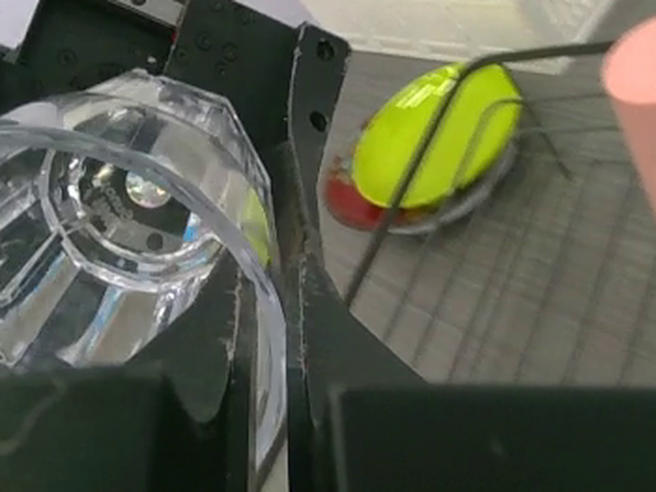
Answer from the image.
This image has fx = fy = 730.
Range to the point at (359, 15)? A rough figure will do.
Estimated at 75 centimetres.
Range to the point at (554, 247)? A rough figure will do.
Estimated at 51 centimetres.
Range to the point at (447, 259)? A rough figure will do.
Estimated at 57 centimetres.
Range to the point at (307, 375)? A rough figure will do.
Estimated at 8 centimetres.
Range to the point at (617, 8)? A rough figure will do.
Estimated at 61 centimetres.
